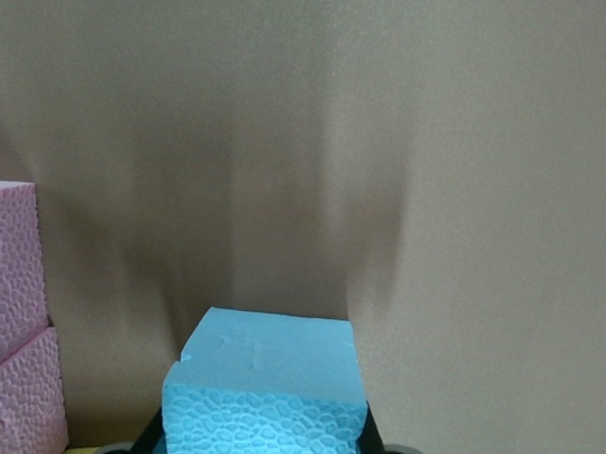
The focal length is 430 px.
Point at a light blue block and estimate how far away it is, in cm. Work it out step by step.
Location: (265, 401)
Edges: (164, 422), (364, 422)
Size in the image = 364 - 164 = 200 px
Real size ≈ 5.6 cm
Depth = focal length · real size / size in the image = 430 · 5.6 / 200 = 12.0 cm
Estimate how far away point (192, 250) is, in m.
0.17
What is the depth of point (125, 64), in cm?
15.2
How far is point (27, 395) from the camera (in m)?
0.16
